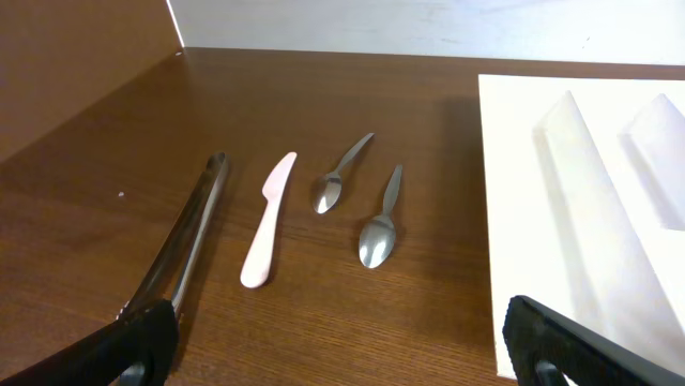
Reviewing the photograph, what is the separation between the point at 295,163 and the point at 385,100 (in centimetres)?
16.8

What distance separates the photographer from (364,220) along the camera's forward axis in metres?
0.308

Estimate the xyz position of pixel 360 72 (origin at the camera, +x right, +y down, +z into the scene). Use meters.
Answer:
(0.025, -0.188, 0.537)

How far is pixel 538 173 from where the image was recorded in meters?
0.335

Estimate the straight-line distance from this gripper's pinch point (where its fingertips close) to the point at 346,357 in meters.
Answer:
0.145

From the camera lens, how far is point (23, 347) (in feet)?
0.795

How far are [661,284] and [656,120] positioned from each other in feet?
0.719

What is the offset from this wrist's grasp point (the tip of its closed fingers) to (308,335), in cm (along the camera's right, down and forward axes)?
(-2.3, 6.2, 14.0)

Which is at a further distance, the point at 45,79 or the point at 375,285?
the point at 45,79

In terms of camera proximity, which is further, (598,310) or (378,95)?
(378,95)

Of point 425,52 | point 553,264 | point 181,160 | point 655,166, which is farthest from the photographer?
point 425,52

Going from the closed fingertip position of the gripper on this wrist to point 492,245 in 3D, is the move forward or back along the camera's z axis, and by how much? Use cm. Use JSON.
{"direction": "forward", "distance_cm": 11.9}

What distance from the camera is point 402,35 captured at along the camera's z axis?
55.8 centimetres

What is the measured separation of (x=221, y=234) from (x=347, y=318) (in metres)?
0.140

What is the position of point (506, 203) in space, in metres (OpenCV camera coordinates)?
(0.144, 0.008, 0.307)

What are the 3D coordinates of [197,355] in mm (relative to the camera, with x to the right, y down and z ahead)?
(-97, 107, 229)

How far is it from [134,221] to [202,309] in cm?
13.5

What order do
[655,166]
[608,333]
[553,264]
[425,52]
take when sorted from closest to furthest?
[608,333] → [553,264] → [655,166] → [425,52]

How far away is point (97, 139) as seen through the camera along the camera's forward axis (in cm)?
44.5

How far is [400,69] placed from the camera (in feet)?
1.758

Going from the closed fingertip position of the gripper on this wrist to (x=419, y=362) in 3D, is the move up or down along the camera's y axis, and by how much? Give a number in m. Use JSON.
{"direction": "down", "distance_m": 0.072}

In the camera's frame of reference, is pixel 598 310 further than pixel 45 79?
No

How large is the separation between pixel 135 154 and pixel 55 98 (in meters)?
0.176

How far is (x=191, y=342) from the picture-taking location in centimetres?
23.6

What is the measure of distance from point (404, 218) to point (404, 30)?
0.375 m

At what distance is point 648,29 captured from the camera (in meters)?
0.461

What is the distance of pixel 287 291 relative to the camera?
0.261 m
